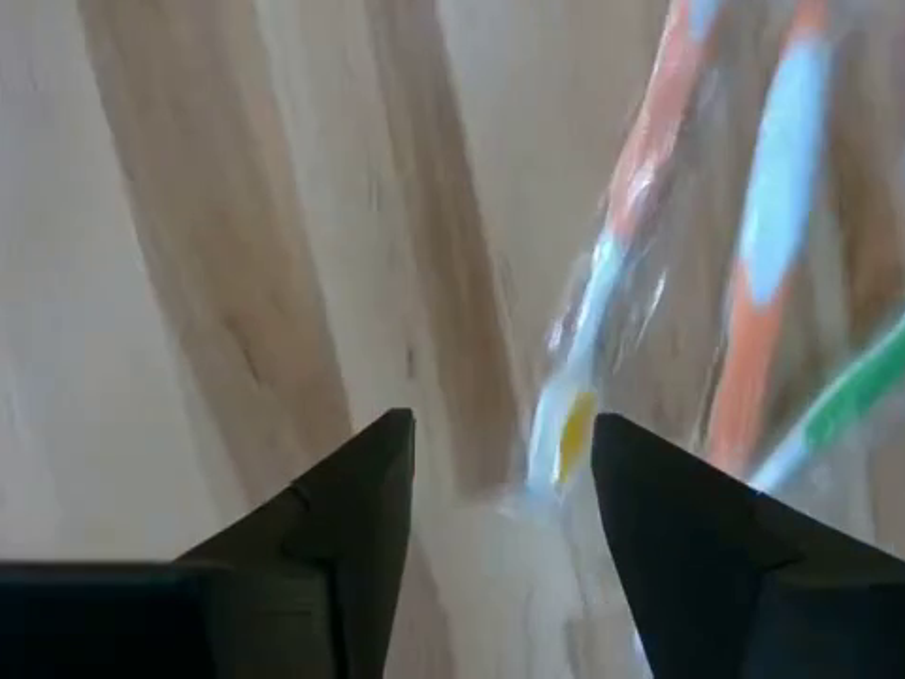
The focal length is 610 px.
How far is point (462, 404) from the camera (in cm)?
16.4
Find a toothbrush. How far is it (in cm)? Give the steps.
Position in the image: (783, 180)
Opposite edges: (739, 229), (802, 242)
Apparent size = sqrt((802 - 739)^2 + (242 - 229)^2) = 64 px
Physical size: about 1.6 cm
Distance from the camera = focal length * physical size / apparent size = 610 * 1.6 / 64 = 15.2 cm
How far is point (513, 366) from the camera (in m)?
0.162
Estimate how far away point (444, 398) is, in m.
0.164
